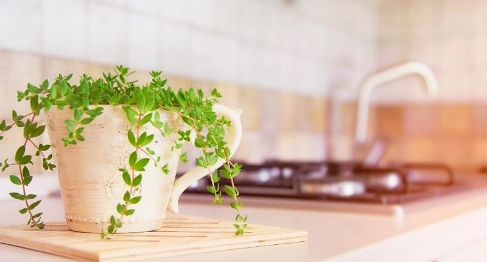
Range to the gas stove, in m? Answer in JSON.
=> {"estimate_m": 1.58}
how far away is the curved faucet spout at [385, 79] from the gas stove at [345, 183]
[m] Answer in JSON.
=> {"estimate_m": 0.63}
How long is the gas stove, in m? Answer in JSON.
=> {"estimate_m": 0.49}
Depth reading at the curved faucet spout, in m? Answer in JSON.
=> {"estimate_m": 2.16}
